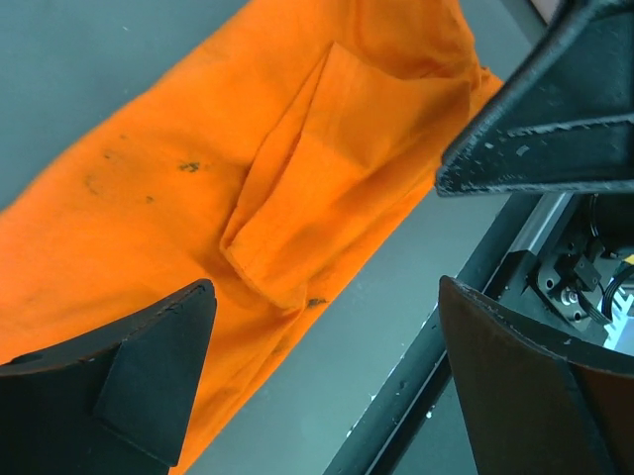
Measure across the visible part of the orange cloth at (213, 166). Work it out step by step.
Actual size ≈ 14.9 cm
Edges: (136, 100), (347, 281)
Apparent size = √((347 − 136)² + (281 − 100)²) = 278 px
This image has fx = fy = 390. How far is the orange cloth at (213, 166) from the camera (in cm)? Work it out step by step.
Distance from the camera = focal length × actual size / apparent size = 390 × 14.9 / 278 = 20.9 cm
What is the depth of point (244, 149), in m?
0.207
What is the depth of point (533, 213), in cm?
32.8
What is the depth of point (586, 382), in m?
0.063
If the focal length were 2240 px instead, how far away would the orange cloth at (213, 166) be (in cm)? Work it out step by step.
Distance from the camera = focal length × actual size / apparent size = 2240 × 14.9 / 278 = 120.1 cm
